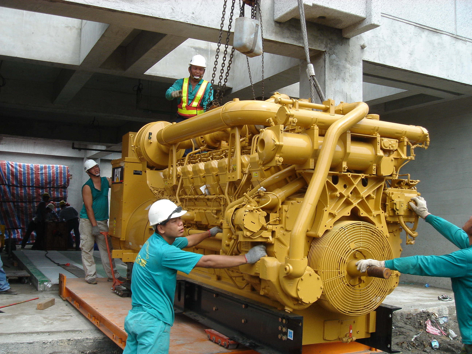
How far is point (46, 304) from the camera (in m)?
5.47
